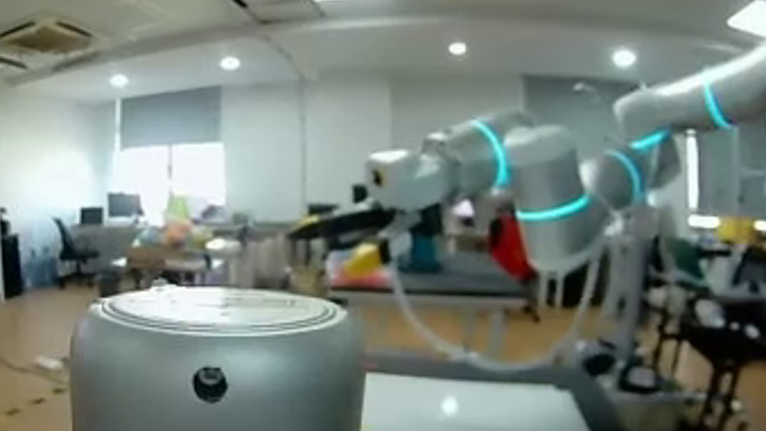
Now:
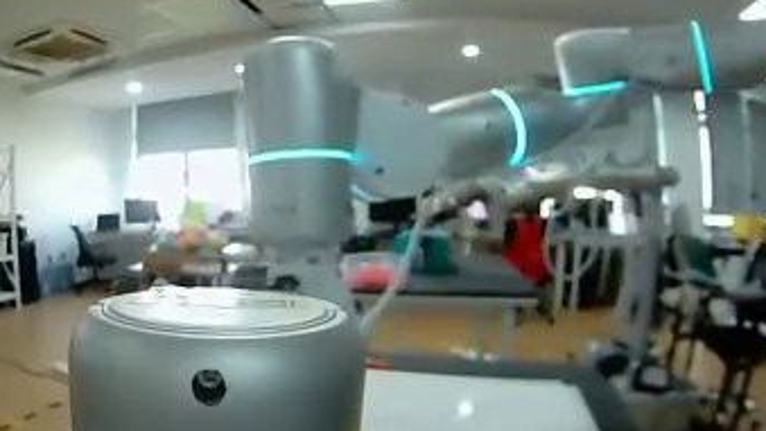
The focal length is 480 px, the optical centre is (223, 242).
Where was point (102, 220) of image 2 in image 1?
[85, 213]
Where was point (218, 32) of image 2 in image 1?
[203, 26]
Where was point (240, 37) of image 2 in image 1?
[226, 31]
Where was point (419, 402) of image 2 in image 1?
[406, 400]
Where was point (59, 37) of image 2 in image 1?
[43, 29]
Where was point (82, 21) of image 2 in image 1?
[66, 13]
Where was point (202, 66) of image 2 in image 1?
[186, 60]
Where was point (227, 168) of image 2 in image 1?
[211, 162]
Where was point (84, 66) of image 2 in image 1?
[68, 59]
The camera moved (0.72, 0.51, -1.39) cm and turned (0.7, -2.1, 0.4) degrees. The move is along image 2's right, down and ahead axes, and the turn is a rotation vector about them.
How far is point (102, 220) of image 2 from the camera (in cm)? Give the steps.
In image 1: (85, 213)
Lens distortion: small
Corrected for the turn = (85, 213) rotated by (-0.7, 2.1, -0.4) degrees = (104, 220)
Parallax in x = 104 - 102 = 2 px, too small to triangulate
Estimated depth: about 588.6 cm
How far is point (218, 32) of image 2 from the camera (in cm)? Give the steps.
In image 1: (203, 26)
Lens distortion: too large to triangulate
Estimated depth: about 407.3 cm
